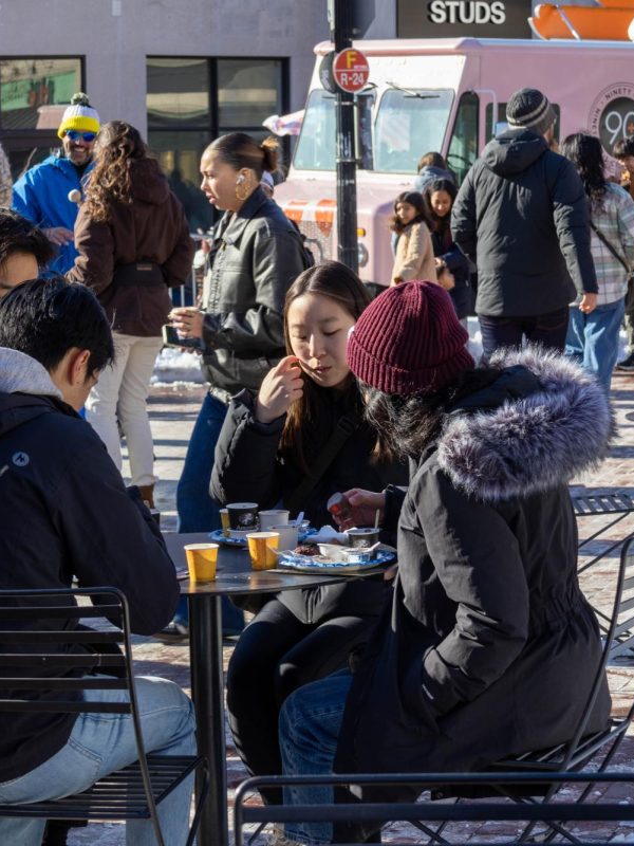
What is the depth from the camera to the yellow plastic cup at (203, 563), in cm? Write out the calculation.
Edges: (201, 543), (201, 584)
True span parallel to the image plane ≈ 9.6 cm
Span in the image = 584 − 543 = 41 px
Focal length ≈ 1700 px
Distance from the camera = focal length × true span / span in the image = 1700 × 9.6 / 41 = 398.0 cm
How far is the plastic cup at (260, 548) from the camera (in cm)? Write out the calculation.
Edges: (262, 531), (262, 570)
True span parallel to the image plane ≈ 9.5 cm
Span in the image = 570 − 531 = 39 px
Distance from the camera = focal length × true span / span in the image = 1700 × 9.5 / 39 = 414.1 cm
